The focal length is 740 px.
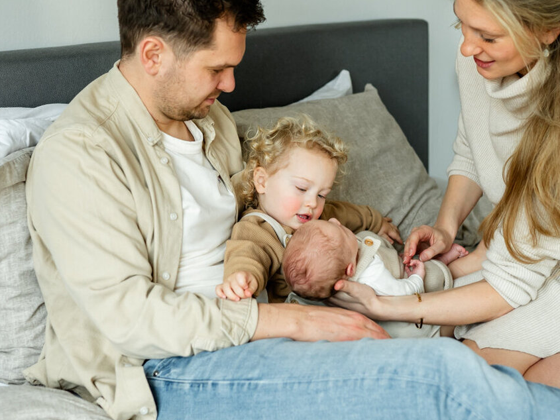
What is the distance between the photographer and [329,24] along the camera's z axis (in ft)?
8.58

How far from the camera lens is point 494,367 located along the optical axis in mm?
1257

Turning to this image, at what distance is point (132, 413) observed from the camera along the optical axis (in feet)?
4.64

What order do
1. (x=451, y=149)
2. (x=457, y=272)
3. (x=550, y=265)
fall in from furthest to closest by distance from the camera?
(x=451, y=149) > (x=457, y=272) > (x=550, y=265)

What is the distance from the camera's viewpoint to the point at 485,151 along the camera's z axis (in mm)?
1820

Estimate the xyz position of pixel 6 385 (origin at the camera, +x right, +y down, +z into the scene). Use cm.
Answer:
(-54, 35, 151)

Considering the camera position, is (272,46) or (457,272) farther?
(272,46)

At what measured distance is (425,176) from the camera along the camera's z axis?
7.91 feet

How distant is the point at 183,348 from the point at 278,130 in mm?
641

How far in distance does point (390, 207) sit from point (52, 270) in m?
1.07

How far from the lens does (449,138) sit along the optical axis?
3.42m

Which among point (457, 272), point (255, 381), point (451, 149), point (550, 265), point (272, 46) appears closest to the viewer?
point (255, 381)

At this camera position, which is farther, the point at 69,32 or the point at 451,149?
the point at 451,149

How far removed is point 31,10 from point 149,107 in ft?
2.05

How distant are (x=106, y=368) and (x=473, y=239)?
1254mm

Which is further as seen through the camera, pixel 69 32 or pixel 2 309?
pixel 69 32

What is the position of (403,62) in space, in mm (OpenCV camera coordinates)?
(481, -573, 2830)

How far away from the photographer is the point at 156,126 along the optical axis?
5.09ft

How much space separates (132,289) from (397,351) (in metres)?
0.50

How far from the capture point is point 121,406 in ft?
4.63

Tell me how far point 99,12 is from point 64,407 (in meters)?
1.15

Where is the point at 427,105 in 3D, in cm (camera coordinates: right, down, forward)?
(60, -43, 297)

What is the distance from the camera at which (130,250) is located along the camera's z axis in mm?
1412
